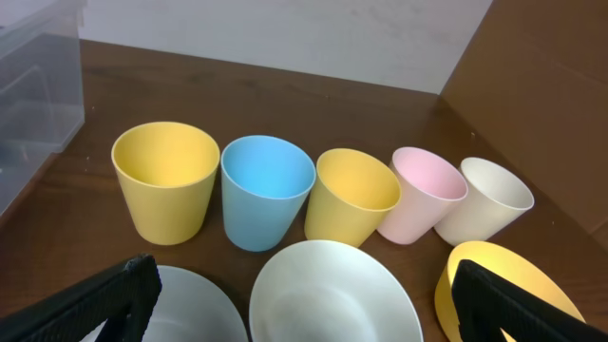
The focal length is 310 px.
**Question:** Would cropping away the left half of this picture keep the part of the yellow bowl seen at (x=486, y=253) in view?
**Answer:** Yes.

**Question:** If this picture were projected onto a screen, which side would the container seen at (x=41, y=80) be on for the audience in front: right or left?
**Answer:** Left.

